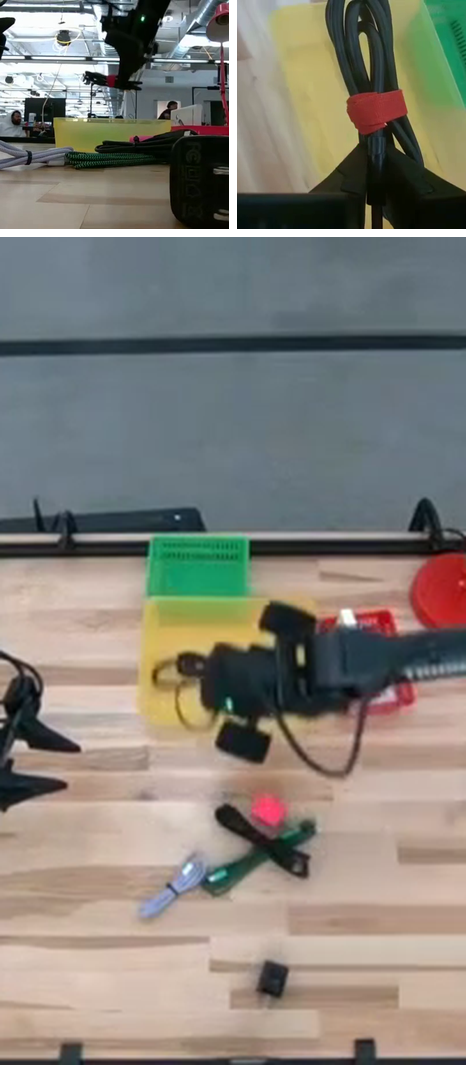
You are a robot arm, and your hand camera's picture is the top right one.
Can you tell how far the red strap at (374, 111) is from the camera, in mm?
82 millimetres.
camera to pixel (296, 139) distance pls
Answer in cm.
24.1 centimetres.
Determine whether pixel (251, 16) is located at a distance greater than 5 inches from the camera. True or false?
True.
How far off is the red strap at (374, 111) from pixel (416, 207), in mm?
38 millimetres.
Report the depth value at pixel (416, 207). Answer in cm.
6.0 centimetres.
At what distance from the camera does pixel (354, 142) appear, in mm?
263 millimetres.
